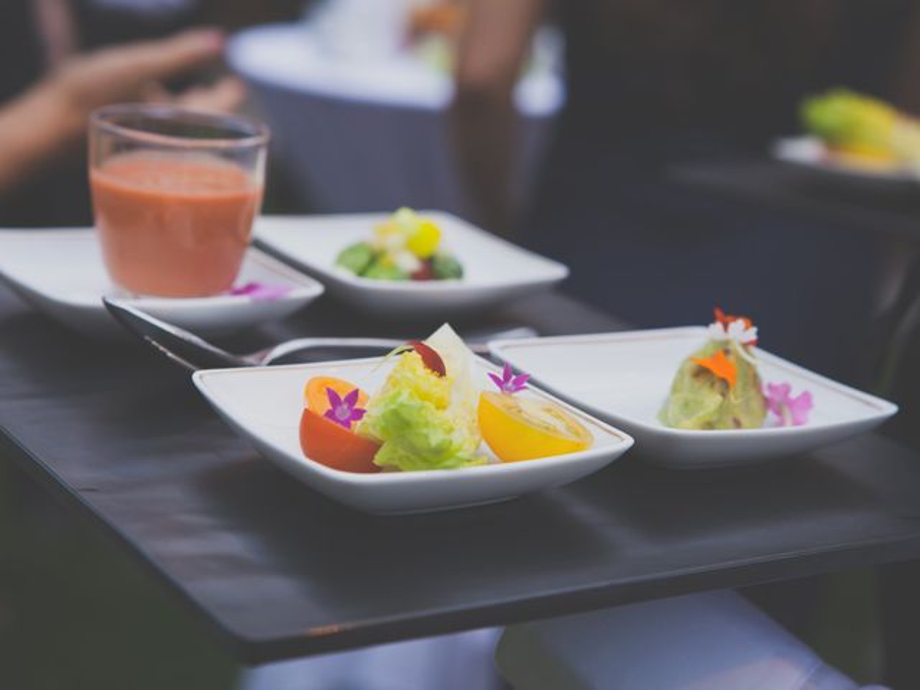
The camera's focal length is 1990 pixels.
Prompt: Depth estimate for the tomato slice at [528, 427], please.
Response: 22.7 inches

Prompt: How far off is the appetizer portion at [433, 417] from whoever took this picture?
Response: 22.1 inches

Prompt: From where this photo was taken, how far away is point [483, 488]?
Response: 22.1 inches

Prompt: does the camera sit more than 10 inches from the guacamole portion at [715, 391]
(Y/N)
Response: Y

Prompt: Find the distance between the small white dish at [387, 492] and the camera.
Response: 21.6 inches

